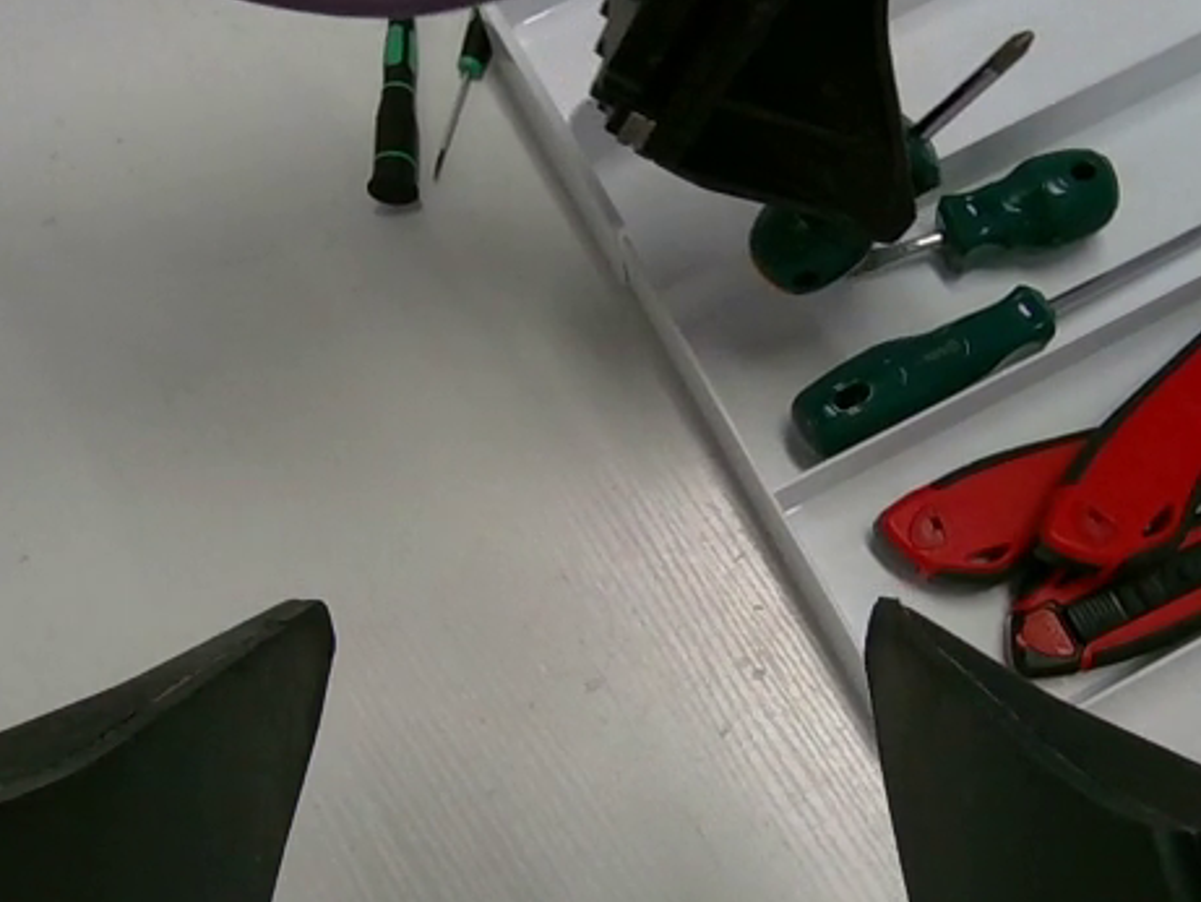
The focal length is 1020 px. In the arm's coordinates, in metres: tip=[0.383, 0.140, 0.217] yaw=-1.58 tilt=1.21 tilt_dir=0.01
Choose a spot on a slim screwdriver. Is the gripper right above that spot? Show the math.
Slim screwdriver: pixel (392, 186)
Where the gripper would land: (654, 755)
Offset right in the picture ≈ -0.101 m
Offset up in the picture ≈ 0.214 m
Picture right, in the arm's axes = (cos(yaw), sin(yaw)) = (cos(-1.58), sin(-1.58)) = (-0.009, -1.000)
Picture up, in the arm's axes = (-sin(yaw), cos(yaw)) = (1.000, -0.009)
Move = offset right · picture right + offset up · picture up = -0.101 · (-0.009, -1.000) + 0.214 · (1.000, -0.009) = (0.215, 0.099) m
Goal = tip + move = (0.383, 0.140) + (0.215, 0.099) = (0.598, 0.239) m
Distance to move = √(0.215² + 0.099²) = 0.237 m
Lined up (within 0.02 m)? 0.237 ≥ 0.02, so no
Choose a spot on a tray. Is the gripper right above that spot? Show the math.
Tray: pixel (1191, 56)
Where the gripper would land: (654, 755)
Offset right in the picture ≈ 0.206 m
Offset up in the picture ≈ 0.255 m
Picture right, in the arm's axes = (cos(yaw), sin(yaw)) = (cos(-1.58), sin(-1.58)) = (-0.009, -1.000)
Picture up, in the arm's axes = (-sin(yaw), cos(yaw)) = (1.000, -0.009)
Move = offset right · picture right + offset up · picture up = 0.206 · (-0.009, -1.000) + 0.255 · (1.000, -0.009) = (0.253, -0.208) m
Goal = tip + move = (0.383, 0.140) + (0.253, -0.208) = (0.636, -0.068) m
Distance to move = √(0.253² + (-0.208)²) = 0.328 m
Lined up (within 0.02 m)? 0.328 ≥ 0.02, so no
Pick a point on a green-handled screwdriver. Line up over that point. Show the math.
Green-handled screwdriver: pixel (902, 376)
Where the gripper would land: (654, 755)
Offset right in the picture ≈ 0.084 m
Offset up in the picture ≈ 0.119 m
Picture right, in the arm's axes = (cos(yaw), sin(yaw)) = (cos(-1.58), sin(-1.58)) = (-0.009, -1.000)
Picture up, in the arm's axes = (-sin(yaw), cos(yaw)) = (1.000, -0.009)
Move = offset right · picture right + offset up · picture up = 0.084 · (-0.009, -1.000) + 0.119 · (1.000, -0.009) = (0.118, -0.085) m
Goal = tip + move = (0.383, 0.140) + (0.118, -0.085) = (0.501, 0.055) m
Distance to move = √(0.118² + (-0.085)²) = 0.145 m
Already lined up (within 0.02 m)? 0.145 ≥ 0.02, so no
